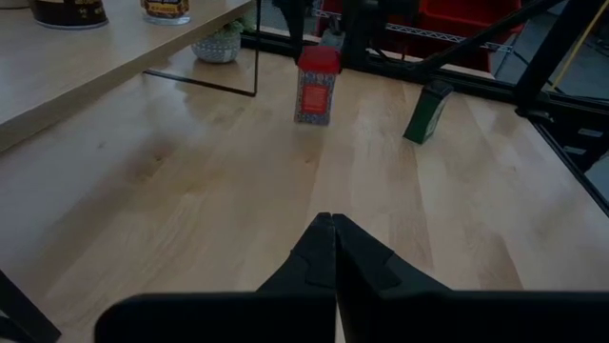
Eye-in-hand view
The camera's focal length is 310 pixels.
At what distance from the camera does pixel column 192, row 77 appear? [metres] 0.525
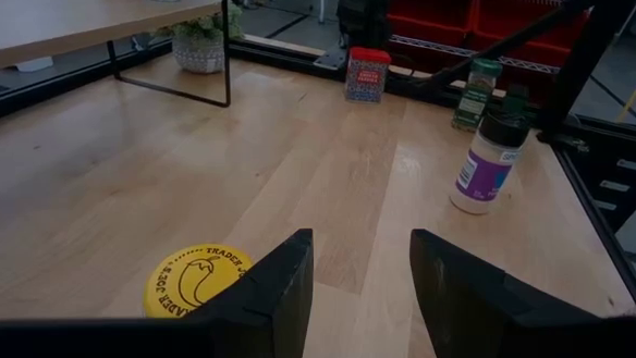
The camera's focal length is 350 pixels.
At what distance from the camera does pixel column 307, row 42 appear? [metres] 3.355
